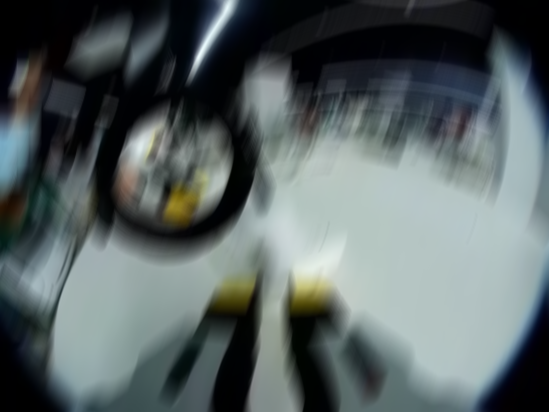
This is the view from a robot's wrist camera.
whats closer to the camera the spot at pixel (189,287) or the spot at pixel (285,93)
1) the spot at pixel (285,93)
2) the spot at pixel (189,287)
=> 2) the spot at pixel (189,287)
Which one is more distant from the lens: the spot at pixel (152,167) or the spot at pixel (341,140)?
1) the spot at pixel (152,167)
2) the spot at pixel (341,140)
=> 2) the spot at pixel (341,140)
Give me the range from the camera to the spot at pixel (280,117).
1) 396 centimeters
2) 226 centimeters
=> 1) 396 centimeters
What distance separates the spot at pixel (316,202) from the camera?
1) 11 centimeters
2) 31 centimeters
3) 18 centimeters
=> 2) 31 centimeters
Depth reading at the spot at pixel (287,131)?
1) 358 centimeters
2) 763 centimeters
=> 1) 358 centimeters
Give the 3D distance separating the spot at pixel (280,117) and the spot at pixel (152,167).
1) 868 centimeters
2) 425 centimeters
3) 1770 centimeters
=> 2) 425 centimeters
